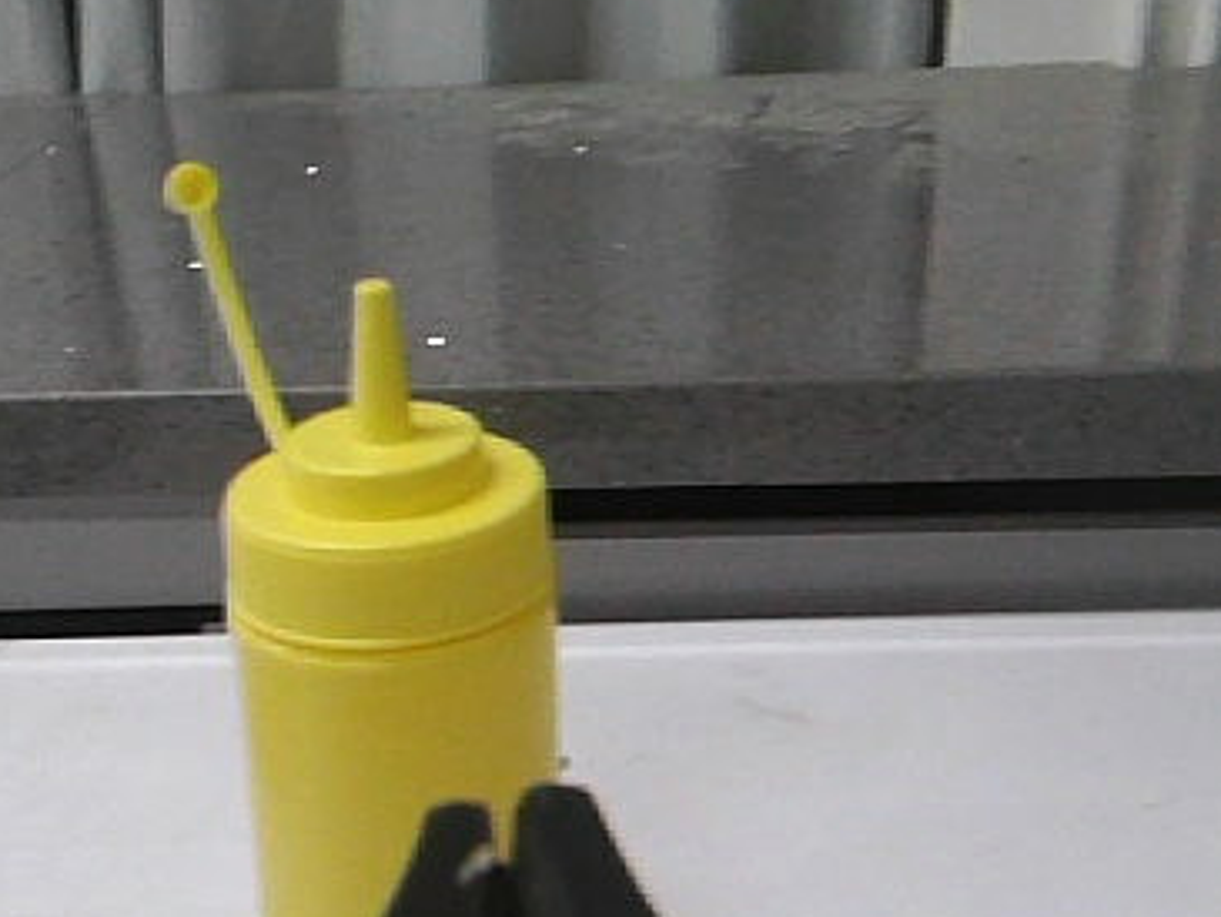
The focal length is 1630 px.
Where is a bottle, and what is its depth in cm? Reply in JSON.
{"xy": [389, 527], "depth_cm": 27.6}
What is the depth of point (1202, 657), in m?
0.543
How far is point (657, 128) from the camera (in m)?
0.945
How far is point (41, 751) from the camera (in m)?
0.524
